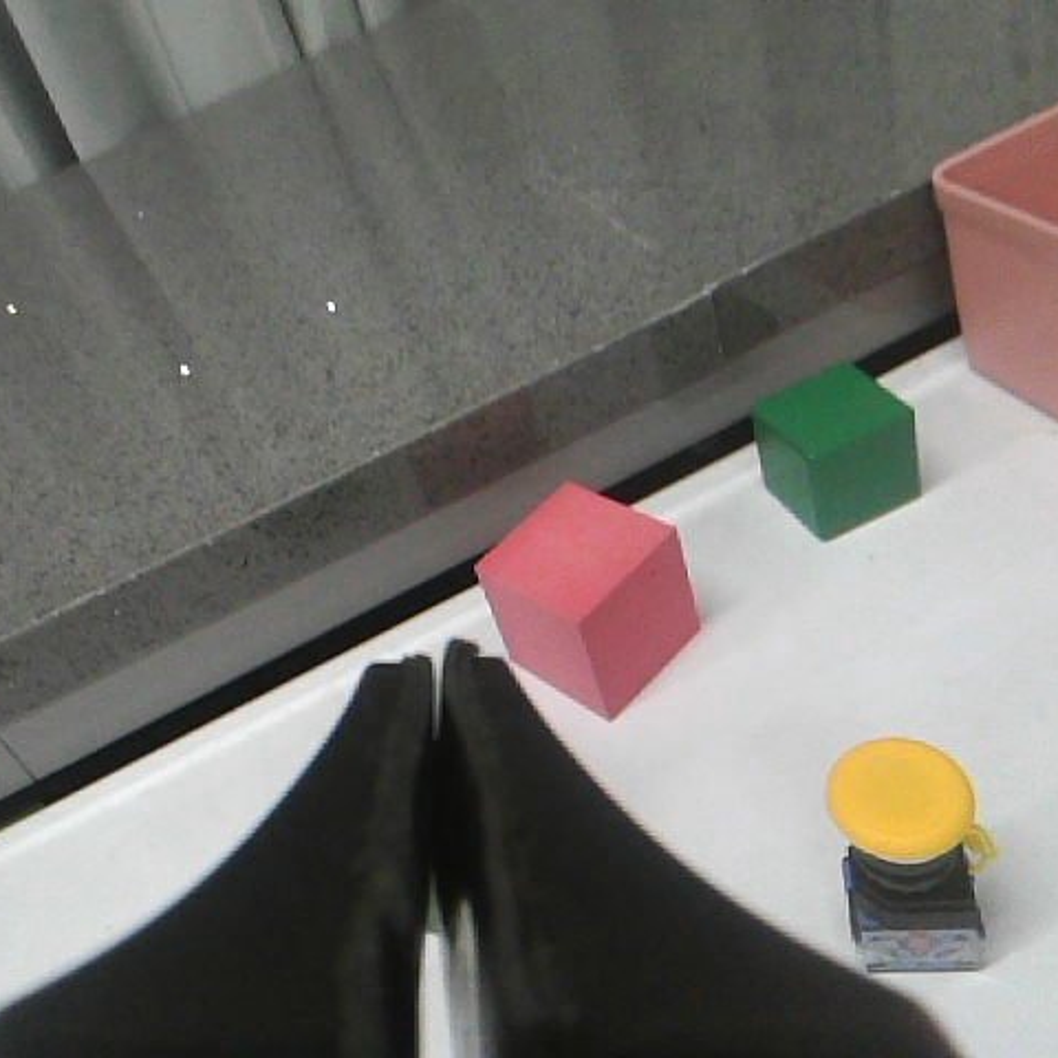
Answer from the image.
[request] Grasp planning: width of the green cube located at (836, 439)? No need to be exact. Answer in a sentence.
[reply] Edge to edge, the green cube located at (836, 439) spans 7 cm.
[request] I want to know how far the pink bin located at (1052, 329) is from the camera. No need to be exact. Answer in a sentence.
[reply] The depth of the pink bin located at (1052, 329) is 45 cm.
